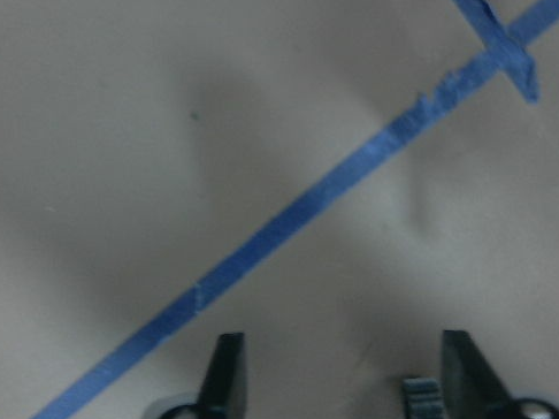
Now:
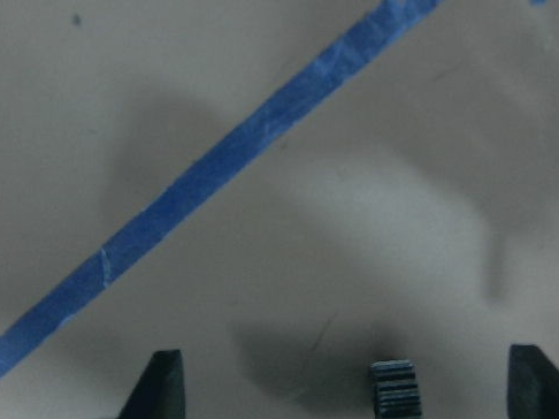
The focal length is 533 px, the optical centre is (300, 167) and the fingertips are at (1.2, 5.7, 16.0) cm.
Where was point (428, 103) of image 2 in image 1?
[450, 174]
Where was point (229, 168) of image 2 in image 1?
[297, 222]
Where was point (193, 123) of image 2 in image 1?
[271, 189]
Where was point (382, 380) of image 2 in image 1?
[412, 393]
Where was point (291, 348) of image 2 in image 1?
[338, 365]
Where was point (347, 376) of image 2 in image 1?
[383, 390]
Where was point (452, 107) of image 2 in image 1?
[468, 177]
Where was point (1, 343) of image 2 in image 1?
[111, 359]
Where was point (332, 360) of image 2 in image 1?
[372, 376]
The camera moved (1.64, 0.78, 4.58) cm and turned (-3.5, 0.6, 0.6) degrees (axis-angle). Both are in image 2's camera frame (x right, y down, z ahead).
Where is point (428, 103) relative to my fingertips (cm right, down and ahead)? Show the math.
Match in image 1: (450, 174)
Lens distortion: small
With the camera's turn undone = (450, 174) rotated by (3.5, -0.6, -0.6) degrees = (444, 140)
Disparity in y = 140 - 103 = 37 px
Pixels from centre = 140 - 167 = -27 px
Depth = (focal length * move down - pixels from centre * move ahead) / disparity = (533 * 0.78 - (-27) * 4.58) / 37 = (415.74 - (-123.66)) / 37 = 539.4 / 37 = 14.6 cm
Right of the camera = (x - centre x) * depth / focal length = (428 - 300) * 14.6 / 533 = 3.5 cm
Down from the camera = (y - centre y) * depth / focal length = (103 - 167) * 14.6 / 533 = -1.8 cm
From the fingertips = (right, down, depth) - fingertips = (3.5, -1.8, 14.6) - (1.2, 5.7, 16.0) = (2.3, -7.5, -1.4) cm
Between the fingers? no
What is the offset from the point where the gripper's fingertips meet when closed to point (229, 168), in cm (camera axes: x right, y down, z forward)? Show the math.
Match in image 1: (297, 222)
Lens distortion: small
With the camera's turn undone = (297, 222) rotated by (3.5, -0.6, -0.6) degrees = (292, 189)
Disparity in x = 292 - 229 = 63 px
Pixels from centre = 292 - 300 = -8 px
Depth = (focal length * move right - pixels from centre * move ahead) / disparity = (533 * 1.64 - (-8) * 4.58) / 63 = (874.12 - (-36.64)) / 63 = 910.76 / 63 = 14.5 cm
Right of the camera = (x - centre x) * depth / focal length = (229 - 300) * 14.5 / 533 = -1.9 cm
Down from the camera = (y - centre y) * depth / focal length = (168 - 167) * 14.5 / 533 = 0.0 cm
From the fingertips = (right, down, depth) - fingertips = (-1.9, 0.0, 14.5) - (1.2, 5.7, 16.0) = (-3.1, -5.7, -1.5) cm
Between the fingers? no
